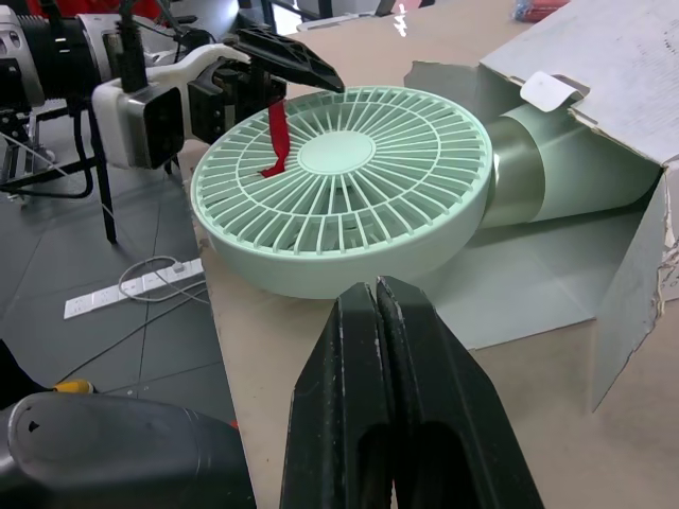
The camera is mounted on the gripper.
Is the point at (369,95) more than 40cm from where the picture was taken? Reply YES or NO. NO
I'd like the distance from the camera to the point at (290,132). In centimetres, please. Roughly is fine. 22cm
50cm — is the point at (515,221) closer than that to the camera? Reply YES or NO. YES
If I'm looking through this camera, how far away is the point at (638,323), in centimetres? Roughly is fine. 14cm
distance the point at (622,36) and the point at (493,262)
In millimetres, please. 130mm
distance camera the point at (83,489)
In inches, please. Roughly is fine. 12in
